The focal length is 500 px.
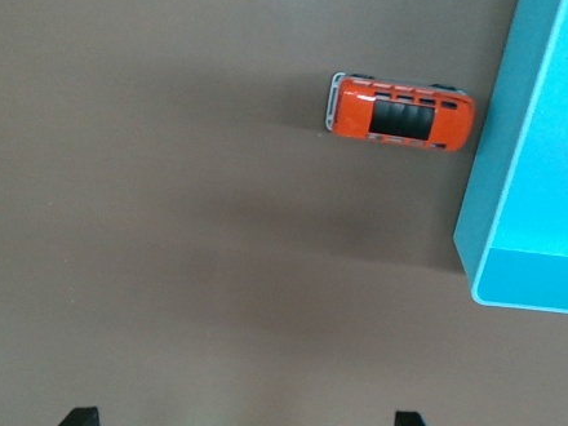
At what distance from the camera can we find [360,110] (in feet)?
1.330

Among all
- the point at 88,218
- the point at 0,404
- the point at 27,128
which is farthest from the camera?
the point at 0,404

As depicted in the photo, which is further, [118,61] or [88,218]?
[88,218]

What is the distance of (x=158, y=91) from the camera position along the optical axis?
46.0 centimetres

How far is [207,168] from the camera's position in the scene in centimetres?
48.5

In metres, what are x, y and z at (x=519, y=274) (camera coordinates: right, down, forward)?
(0.217, 0.057, 0.455)

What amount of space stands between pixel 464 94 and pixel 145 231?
327 millimetres

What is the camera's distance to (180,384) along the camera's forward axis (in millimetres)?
585

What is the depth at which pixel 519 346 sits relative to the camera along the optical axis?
1.797 feet

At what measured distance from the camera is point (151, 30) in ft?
1.446

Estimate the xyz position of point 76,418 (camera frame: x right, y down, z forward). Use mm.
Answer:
(-58, 58, 136)

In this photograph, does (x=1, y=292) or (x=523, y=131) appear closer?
(x=523, y=131)

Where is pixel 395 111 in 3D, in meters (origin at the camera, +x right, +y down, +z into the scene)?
(0.089, -0.080, 0.402)

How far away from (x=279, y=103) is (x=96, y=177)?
0.194 metres

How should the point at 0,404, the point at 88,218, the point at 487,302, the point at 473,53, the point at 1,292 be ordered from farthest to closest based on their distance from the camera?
the point at 0,404 > the point at 1,292 > the point at 88,218 > the point at 473,53 > the point at 487,302

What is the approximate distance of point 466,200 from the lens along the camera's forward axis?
469 mm

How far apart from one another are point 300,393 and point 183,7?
430 millimetres

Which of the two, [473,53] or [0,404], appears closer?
[473,53]

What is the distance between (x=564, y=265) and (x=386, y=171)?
7.83 inches

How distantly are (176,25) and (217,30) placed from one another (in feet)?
0.117

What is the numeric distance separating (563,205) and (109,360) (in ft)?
1.702

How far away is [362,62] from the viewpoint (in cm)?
44.4

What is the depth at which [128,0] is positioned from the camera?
43.3 centimetres
